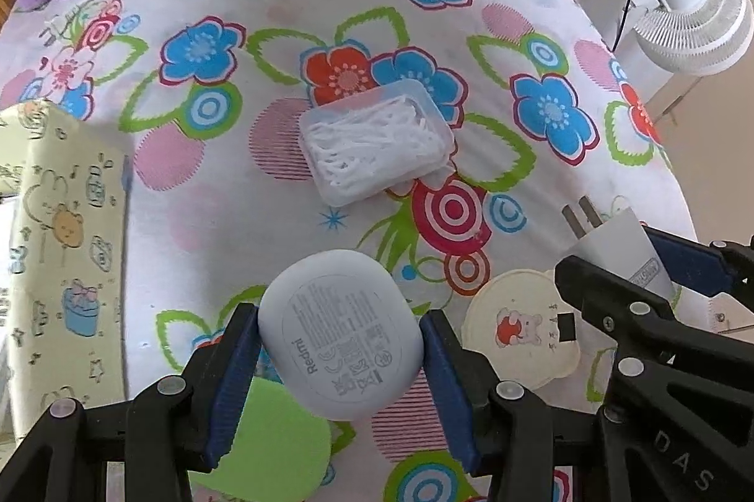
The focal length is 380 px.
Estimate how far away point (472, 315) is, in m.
0.207
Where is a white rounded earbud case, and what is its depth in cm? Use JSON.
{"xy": [341, 335], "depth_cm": 10.4}
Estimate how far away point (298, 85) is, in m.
0.264
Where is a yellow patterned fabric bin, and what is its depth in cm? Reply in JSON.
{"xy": [24, 255], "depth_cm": 12.3}
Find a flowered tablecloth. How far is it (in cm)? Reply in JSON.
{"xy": [222, 218], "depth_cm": 23.1}
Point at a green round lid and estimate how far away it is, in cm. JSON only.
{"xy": [272, 456], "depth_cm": 17.2}
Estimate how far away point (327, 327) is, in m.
0.105
